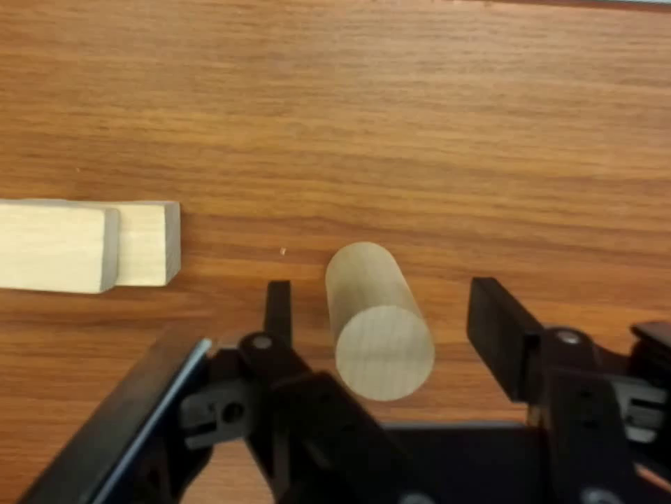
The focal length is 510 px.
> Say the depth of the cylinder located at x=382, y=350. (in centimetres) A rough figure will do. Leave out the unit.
15
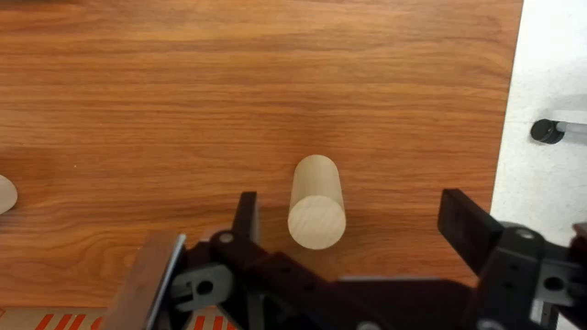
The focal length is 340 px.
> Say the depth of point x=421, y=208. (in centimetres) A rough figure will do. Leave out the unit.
25
